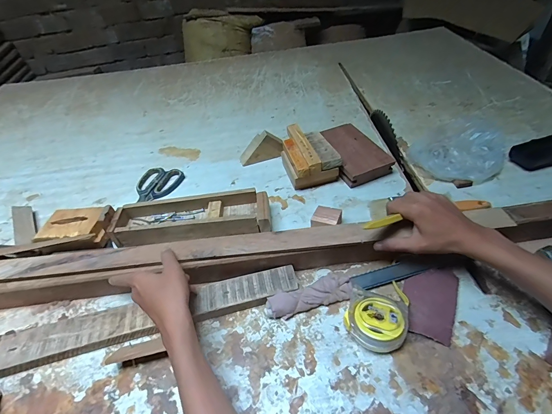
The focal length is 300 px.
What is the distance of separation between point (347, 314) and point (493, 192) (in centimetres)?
36.0

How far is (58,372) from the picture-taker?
0.385 m

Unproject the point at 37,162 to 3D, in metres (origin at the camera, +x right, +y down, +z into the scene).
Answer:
(-0.588, -0.111, 0.747)

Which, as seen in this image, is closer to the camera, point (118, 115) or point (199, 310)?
point (199, 310)

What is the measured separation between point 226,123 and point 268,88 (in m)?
0.224

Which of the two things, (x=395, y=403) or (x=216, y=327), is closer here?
(x=395, y=403)

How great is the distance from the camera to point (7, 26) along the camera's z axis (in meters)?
1.617

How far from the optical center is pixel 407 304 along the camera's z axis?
385 millimetres

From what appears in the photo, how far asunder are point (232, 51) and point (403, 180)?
1.321m

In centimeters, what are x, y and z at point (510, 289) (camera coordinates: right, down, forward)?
(30.4, 10.7, 39.3)

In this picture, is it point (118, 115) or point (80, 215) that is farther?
point (118, 115)

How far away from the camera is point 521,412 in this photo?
30.7cm

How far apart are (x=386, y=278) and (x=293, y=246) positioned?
0.442ft

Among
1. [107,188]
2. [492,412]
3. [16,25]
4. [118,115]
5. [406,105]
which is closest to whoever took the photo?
[492,412]

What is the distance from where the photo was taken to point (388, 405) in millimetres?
323

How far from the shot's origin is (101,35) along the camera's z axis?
176.3 cm

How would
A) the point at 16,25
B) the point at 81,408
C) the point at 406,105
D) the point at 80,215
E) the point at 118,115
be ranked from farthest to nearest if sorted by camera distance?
the point at 16,25, the point at 118,115, the point at 406,105, the point at 80,215, the point at 81,408

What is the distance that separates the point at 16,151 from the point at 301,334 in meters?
0.876

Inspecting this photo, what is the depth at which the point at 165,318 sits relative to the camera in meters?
0.340

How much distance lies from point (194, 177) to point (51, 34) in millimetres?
1737

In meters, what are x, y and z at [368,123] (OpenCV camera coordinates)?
(0.222, -0.200, 0.729)

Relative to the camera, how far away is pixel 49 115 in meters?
0.935

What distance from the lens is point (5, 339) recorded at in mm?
408
